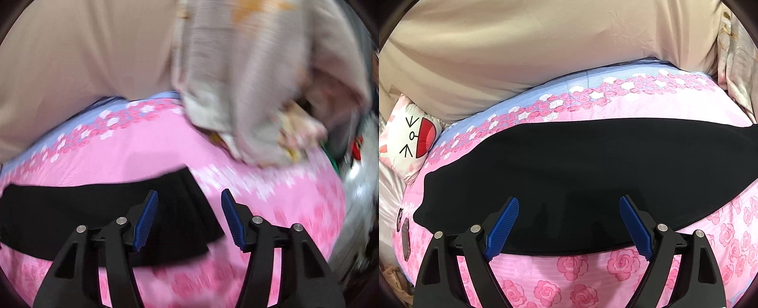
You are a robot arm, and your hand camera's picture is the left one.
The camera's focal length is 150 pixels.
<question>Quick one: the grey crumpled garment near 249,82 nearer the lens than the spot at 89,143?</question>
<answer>Yes</answer>
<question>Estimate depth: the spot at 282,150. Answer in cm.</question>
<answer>22.4 cm</answer>
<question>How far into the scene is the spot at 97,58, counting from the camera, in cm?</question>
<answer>27.3 cm</answer>
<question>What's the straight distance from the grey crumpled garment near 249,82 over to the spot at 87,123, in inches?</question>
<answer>17.5 in</answer>
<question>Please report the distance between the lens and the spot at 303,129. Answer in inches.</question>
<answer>7.8 in</answer>
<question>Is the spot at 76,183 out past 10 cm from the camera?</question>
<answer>Yes</answer>
